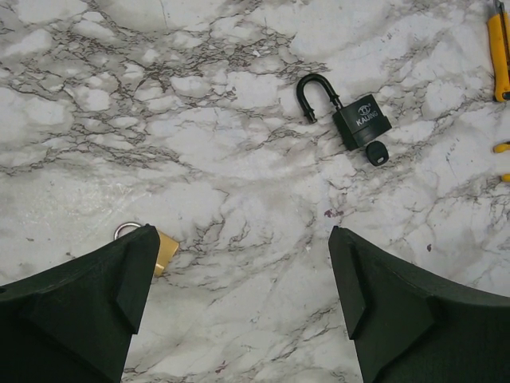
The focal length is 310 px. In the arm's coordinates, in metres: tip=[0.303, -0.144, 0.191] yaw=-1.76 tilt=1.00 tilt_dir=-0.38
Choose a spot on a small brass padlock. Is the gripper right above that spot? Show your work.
Small brass padlock: pixel (169, 246)
Spot straight below the gripper: (200, 230)
Gap right in the picture ≈ -0.031 m
Gap up in the picture ≈ -0.016 m
Picture right, in the arm's axes = (cos(yaw), sin(yaw)) = (cos(-1.76), sin(-1.76)) = (-0.188, -0.982)
Picture up, in the arm's axes = (-sin(yaw), cos(yaw)) = (0.982, -0.188)
Move = gap right × picture right + gap up × picture up = -0.031 × (-0.188, -0.982) + (-0.016) × (0.982, -0.188) = (-0.010, 0.033) m
Goal = tip + move = (0.303, -0.144) + (-0.010, 0.033) = (0.293, -0.111) m
Length of the move = √((-0.010)² + 0.033²) = 0.034 m
Lined up (within 0.02 m)? 0.034 ≥ 0.02, so no
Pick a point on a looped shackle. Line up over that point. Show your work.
Looped shackle: pixel (315, 77)
Spot straight below the gripper: (200, 230)
Gap right in the picture ≈ 0.124 m
Gap up in the picture ≈ 0.171 m
Picture right, in the arm's axes = (cos(yaw), sin(yaw)) = (cos(-1.76), sin(-1.76)) = (-0.188, -0.982)
Picture up, in the arm's axes = (-sin(yaw), cos(yaw)) = (0.982, -0.188)
Move = gap right × picture right + gap up × picture up = 0.124 × (-0.188, -0.982) + 0.171 × (0.982, -0.188) = (0.145, -0.154) m
Goal = tip + move = (0.303, -0.144) + (0.145, -0.154) = (0.448, -0.298) m
Length of the move = √(0.145² + (-0.154)²) = 0.212 m
Lined up before moving (within 0.02 m)? 0.212 ≥ 0.02, so no
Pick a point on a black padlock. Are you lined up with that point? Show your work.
Black padlock: pixel (360, 121)
Spot straight below the gripper: (200, 230)
Gap right in the picture ≈ 0.171 m
Gap up in the picture ≈ 0.119 m
Picture right, in the arm's axes = (cos(yaw), sin(yaw)) = (cos(-1.76), sin(-1.76)) = (-0.188, -0.982)
Picture up, in the arm's axes = (-sin(yaw), cos(yaw)) = (0.982, -0.188)
Move = gap right × picture right + gap up × picture up = 0.171 × (-0.188, -0.982) + 0.119 × (0.982, -0.188) = (0.085, -0.190) m
Goal = tip + move = (0.303, -0.144) + (0.085, -0.190) = (0.388, -0.334) m
Length of the move = √(0.085² + (-0.190)²) = 0.208 m
Lined up (within 0.02 m)? 0.208 ≥ 0.02, so no
